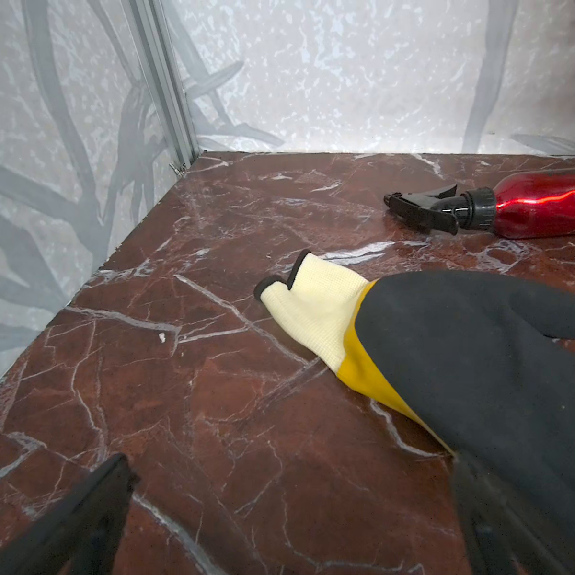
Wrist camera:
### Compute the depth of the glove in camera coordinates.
0.170m

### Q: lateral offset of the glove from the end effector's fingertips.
right: 0.079m

